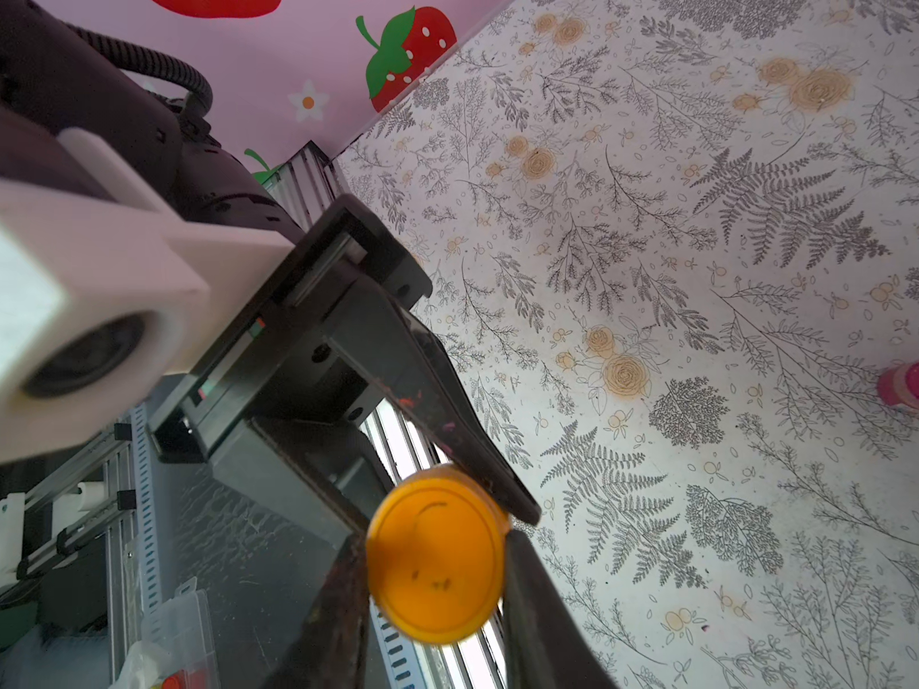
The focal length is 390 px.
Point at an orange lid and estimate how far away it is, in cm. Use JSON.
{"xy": [437, 529], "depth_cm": 8.6}
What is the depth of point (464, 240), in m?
0.497
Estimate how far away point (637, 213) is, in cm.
41.3
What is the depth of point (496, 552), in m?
0.085
